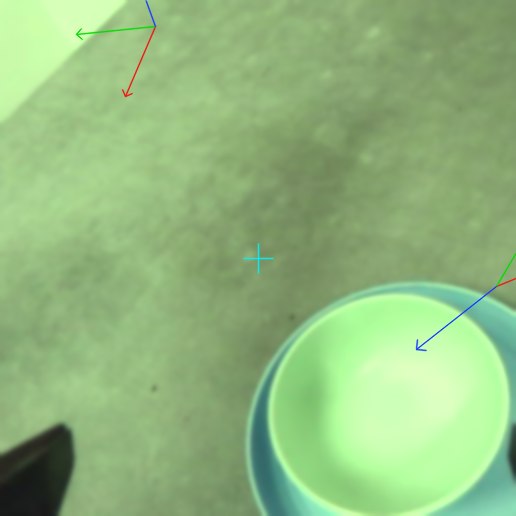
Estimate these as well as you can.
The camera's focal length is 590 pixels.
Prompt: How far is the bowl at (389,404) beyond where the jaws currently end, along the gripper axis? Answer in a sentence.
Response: The along-axis distance from the fingertips to the bowl at (389,404) works out to 23.3 cm.

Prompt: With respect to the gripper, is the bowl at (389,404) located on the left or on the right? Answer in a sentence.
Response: Relative to my fingers, the bowl at (389,404) is on my right.

